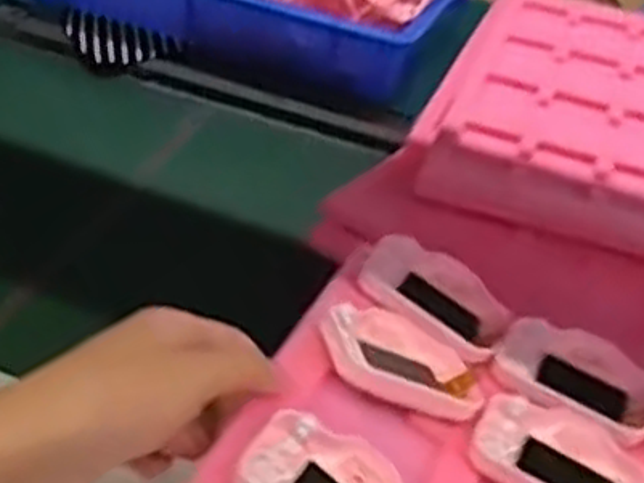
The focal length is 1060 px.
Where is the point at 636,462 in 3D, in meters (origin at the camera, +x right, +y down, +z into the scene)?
(0.153, 0.108, 0.537)

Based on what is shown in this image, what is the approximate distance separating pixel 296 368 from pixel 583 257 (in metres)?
0.281

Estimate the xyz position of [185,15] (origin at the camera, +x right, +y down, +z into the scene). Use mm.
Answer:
(-130, -216, 995)

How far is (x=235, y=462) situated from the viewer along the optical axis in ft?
1.446

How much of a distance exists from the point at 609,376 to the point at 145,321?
0.266m

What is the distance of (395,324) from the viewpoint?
0.560m

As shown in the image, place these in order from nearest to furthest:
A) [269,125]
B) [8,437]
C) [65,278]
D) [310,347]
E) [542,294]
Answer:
1. [8,437]
2. [310,347]
3. [542,294]
4. [65,278]
5. [269,125]

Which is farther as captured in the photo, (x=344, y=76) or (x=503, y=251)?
(x=344, y=76)

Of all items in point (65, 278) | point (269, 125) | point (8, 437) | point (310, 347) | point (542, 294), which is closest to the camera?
point (8, 437)

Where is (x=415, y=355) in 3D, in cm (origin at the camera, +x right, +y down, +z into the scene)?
(4.7, 5.8, 55.4)

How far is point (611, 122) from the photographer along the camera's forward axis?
81.7 centimetres

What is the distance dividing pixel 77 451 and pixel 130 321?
7.0 cm

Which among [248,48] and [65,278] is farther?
[248,48]

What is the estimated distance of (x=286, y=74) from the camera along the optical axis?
1.003m

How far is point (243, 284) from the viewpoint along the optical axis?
33.42 inches

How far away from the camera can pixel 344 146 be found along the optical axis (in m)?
0.941

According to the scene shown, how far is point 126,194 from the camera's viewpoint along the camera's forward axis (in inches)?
31.63

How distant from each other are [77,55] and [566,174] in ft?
1.599

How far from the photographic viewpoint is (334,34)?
0.949 metres

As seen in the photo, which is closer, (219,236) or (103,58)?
(219,236)

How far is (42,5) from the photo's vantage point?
1.028 metres

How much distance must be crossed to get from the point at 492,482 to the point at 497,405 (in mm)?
43

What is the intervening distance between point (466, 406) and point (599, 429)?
75 mm
